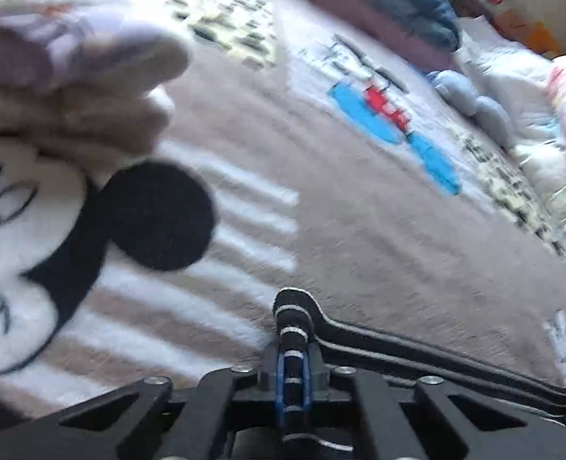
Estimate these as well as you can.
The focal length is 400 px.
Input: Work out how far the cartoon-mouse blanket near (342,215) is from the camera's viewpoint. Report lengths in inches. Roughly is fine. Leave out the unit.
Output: 9
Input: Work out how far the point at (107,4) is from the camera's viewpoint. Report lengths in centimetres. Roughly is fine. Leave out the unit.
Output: 16
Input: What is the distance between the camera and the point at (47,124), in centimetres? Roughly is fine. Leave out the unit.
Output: 15
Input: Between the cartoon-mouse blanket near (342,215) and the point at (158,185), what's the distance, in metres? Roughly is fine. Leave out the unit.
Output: 0.11
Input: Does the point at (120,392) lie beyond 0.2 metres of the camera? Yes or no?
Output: no
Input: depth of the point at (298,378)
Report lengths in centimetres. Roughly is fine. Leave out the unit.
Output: 11
